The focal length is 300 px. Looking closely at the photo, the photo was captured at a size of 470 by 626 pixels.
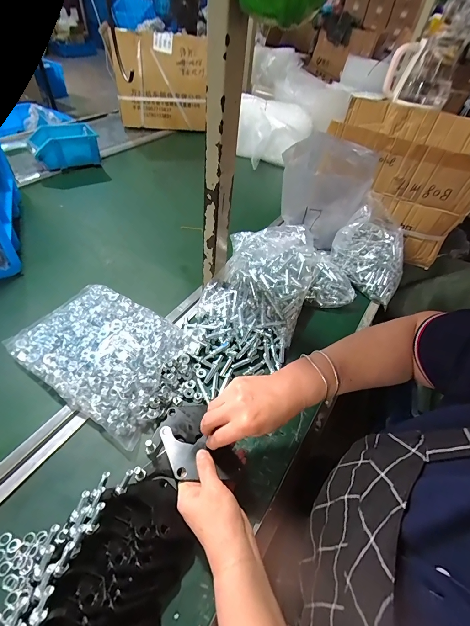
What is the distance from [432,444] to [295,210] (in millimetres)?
565

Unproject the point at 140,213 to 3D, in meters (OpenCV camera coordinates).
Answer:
(-0.236, -0.250, 0.753)

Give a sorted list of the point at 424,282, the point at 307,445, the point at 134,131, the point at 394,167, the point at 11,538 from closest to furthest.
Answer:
the point at 11,538 < the point at 307,445 < the point at 394,167 < the point at 424,282 < the point at 134,131

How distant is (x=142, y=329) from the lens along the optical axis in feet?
1.57

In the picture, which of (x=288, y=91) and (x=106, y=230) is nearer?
(x=106, y=230)

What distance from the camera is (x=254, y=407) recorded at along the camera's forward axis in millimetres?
330

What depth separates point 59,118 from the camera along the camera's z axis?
1.16 meters

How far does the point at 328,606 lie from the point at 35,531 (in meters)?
0.33

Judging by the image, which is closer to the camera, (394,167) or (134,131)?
(394,167)

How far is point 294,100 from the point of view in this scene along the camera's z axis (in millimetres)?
1169

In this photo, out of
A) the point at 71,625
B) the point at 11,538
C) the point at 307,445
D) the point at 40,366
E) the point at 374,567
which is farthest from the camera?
the point at 307,445

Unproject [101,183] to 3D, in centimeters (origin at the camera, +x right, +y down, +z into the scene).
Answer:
(-38.5, -37.3, 86.6)

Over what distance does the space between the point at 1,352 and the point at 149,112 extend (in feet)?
3.44

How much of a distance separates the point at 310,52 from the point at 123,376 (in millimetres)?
2082

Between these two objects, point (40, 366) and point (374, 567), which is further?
point (40, 366)

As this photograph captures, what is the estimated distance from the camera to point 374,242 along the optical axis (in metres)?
0.65

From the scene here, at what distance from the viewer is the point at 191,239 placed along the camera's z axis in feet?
2.32

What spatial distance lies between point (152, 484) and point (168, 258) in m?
0.44

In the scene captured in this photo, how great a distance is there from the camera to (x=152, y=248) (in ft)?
2.22

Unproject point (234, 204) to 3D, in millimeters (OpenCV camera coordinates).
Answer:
(-3, -407, 1134)

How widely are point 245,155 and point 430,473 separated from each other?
1.08m

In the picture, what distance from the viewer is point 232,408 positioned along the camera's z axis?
33.4 centimetres

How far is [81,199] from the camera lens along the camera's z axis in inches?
31.53
